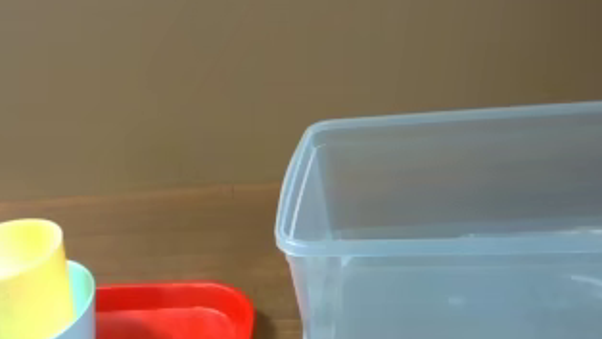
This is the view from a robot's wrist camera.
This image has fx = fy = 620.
The distance from the camera to point (432, 81) is 59 centimeters.
Point (92, 135) is at a depth of 63 centimeters.
Point (140, 196) and point (290, 8) are 24 centimeters apart.
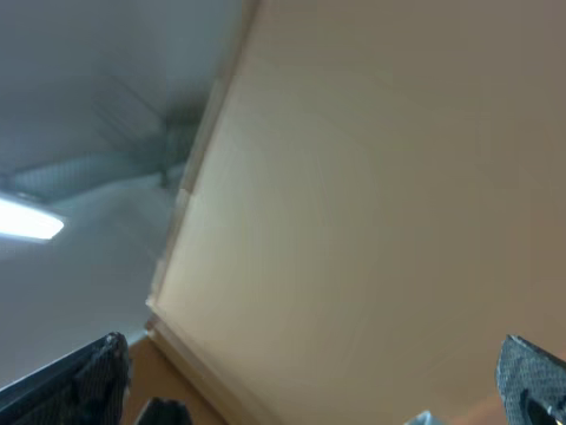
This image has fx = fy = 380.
The distance from the camera to point (225, 353) is 106 centimeters.
Point (61, 210) is at a depth of 234 centimeters.
Point (61, 210) and point (22, 222) are 70 centimeters apart.
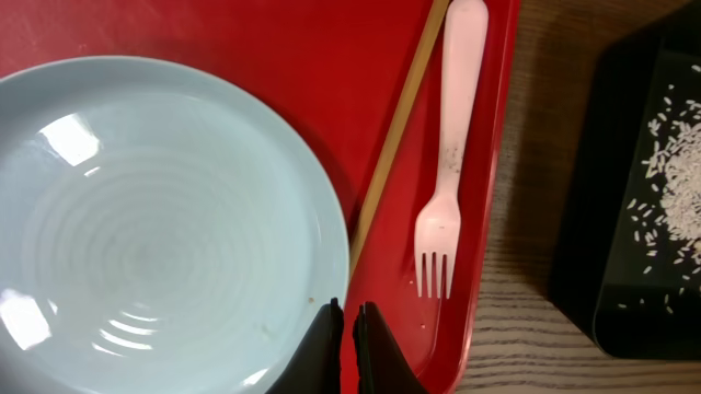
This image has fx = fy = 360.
The distance from the camera to point (543, 278) is 22 centimeters.
Point (144, 335) is at a depth of 18 centimeters.
Point (543, 278) and point (365, 132) are 15 centimeters apart.
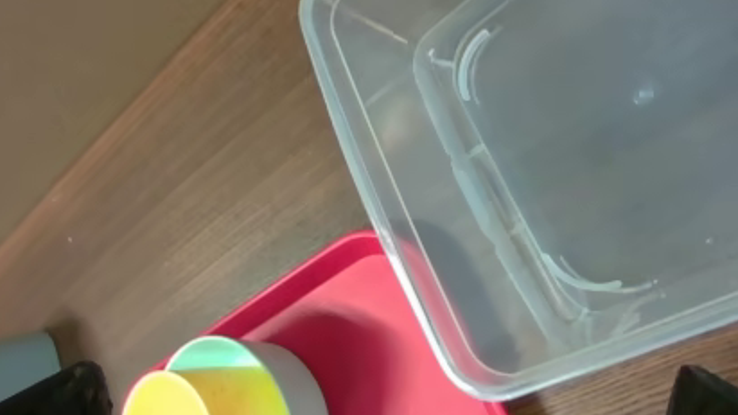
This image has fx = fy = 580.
The distance from the camera to point (29, 221) is 56 centimeters.
Point (478, 178) is at a depth of 30 centimeters.
Point (478, 178) and point (623, 178) are 7 centimeters apart.
